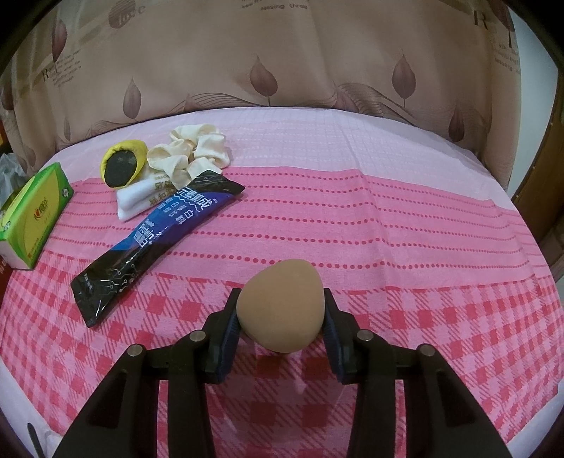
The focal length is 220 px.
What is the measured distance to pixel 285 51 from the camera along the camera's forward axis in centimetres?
24.9

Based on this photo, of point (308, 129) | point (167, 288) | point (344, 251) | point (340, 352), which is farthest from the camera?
point (308, 129)

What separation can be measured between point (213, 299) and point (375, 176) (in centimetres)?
19.2

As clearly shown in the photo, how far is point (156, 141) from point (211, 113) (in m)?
0.11

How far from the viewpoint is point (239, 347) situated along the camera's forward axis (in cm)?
10.4

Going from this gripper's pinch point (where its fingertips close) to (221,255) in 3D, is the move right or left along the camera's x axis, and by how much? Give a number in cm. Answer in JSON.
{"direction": "left", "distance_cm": 4.1}

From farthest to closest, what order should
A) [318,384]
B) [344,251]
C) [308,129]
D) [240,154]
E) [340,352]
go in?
[308,129], [240,154], [344,251], [318,384], [340,352]

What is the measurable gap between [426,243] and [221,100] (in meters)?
0.38

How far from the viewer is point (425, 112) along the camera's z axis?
30.6 centimetres

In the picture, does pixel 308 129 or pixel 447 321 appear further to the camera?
pixel 308 129

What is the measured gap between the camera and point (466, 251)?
0.478 ft

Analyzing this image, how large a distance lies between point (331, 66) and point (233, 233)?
0.32 metres

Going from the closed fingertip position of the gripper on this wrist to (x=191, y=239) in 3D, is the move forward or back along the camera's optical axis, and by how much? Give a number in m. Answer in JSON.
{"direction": "forward", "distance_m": 0.021}

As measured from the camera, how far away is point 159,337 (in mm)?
104

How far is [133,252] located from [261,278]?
96 mm

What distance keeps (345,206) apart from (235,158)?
13.0 centimetres

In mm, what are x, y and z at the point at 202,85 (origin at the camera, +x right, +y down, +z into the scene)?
(-142, -271, 299)

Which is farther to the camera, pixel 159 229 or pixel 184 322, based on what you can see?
pixel 159 229

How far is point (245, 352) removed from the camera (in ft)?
0.34

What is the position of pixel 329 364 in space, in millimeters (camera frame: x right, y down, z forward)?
(25, 67, 99)

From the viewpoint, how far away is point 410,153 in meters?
0.25

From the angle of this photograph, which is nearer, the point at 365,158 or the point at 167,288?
the point at 167,288

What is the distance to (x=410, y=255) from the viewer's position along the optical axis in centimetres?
14.3

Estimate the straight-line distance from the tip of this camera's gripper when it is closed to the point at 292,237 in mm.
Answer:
44

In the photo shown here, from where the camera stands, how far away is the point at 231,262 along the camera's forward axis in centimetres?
13.9

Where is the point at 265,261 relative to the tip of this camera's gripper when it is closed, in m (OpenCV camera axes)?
(-0.012, -0.021, 0.011)

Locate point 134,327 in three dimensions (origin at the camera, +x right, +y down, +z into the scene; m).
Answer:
(-0.093, 0.057, 0.105)
